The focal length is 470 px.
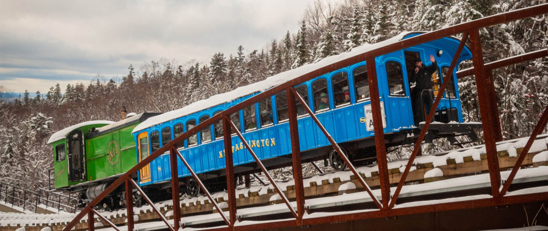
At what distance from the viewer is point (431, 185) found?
16.5 feet

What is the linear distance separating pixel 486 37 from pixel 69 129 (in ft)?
56.7

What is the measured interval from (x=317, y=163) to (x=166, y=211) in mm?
17866

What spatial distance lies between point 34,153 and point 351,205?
48426mm

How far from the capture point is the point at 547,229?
4348 mm

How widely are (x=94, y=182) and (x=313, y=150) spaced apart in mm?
11959

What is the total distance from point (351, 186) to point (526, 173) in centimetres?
293

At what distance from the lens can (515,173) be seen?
423 centimetres

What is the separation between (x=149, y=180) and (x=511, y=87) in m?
11.5

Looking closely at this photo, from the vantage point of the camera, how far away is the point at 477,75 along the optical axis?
4.49m

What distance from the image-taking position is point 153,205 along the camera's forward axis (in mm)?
7758

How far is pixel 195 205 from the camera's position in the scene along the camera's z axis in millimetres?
11156

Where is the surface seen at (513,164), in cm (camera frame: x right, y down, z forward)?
(312, 64, 614)

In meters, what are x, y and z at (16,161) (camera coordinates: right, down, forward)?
(-27.33, 4.88, 49.94)

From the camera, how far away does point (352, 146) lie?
9.95 m

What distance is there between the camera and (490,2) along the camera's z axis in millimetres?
17734

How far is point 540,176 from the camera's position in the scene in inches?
174

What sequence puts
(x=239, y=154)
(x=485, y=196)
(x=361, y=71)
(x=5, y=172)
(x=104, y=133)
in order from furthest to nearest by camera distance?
1. (x=5, y=172)
2. (x=104, y=133)
3. (x=239, y=154)
4. (x=361, y=71)
5. (x=485, y=196)

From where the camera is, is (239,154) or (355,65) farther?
(239,154)

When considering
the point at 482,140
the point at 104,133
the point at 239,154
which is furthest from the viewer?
the point at 104,133

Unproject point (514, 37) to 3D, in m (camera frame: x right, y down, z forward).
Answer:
(8.77, -2.83, 17.16)

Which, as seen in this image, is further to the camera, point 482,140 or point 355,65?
point 482,140

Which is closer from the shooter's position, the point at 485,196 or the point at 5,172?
the point at 485,196
